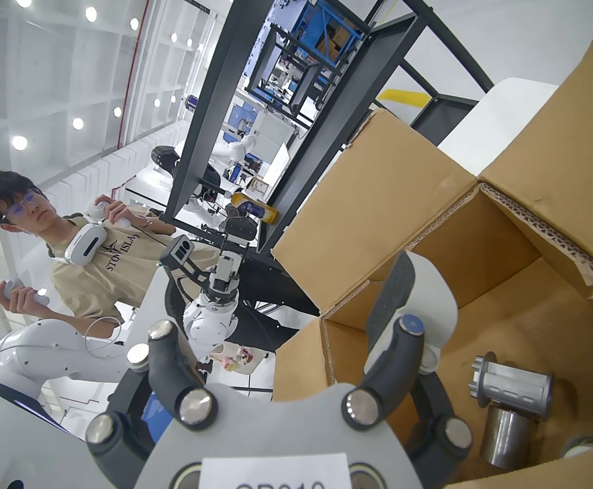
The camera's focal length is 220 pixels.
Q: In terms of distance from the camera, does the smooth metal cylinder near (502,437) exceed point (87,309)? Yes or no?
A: No.
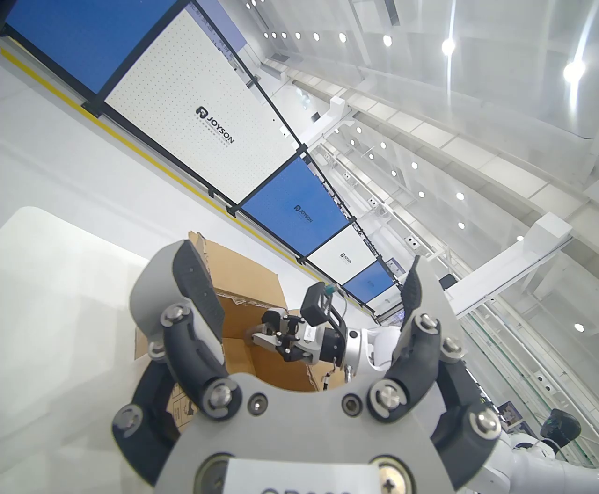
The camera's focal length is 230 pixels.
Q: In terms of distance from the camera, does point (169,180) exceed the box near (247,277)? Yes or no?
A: Yes.
